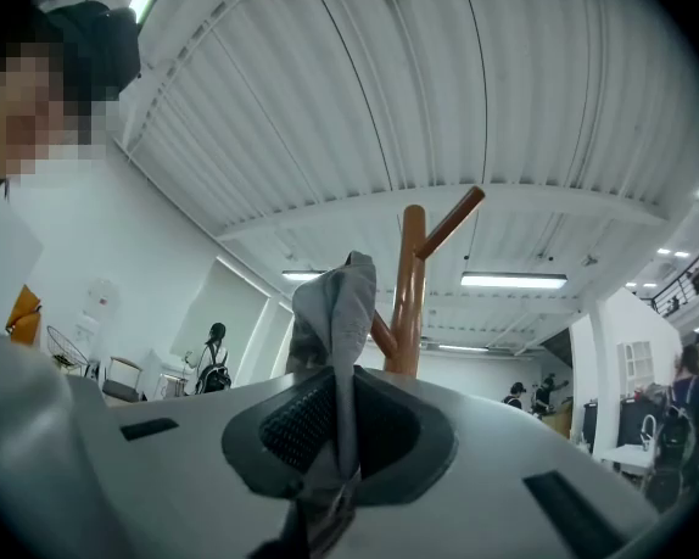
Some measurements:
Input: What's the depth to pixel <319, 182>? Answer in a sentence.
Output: In this image, the depth of pixel <319, 182> is roughly 154 cm.
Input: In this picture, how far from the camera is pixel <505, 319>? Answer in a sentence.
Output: The camera depth at pixel <505, 319> is 287 cm.
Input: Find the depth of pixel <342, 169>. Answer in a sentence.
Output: The camera depth at pixel <342, 169> is 139 cm.
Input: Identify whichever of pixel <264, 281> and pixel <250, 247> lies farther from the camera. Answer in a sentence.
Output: Checking pixel <264, 281> against pixel <250, 247>, the farther from the camera turns out to be pixel <264, 281>.
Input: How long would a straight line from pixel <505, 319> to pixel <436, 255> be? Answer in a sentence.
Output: The distance separating pixel <505, 319> and pixel <436, 255> is roughly 240 cm.
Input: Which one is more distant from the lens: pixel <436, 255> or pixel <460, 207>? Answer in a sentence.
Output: Comparing pixel <436, 255> with pixel <460, 207>, the object at greater depth is pixel <436, 255>.
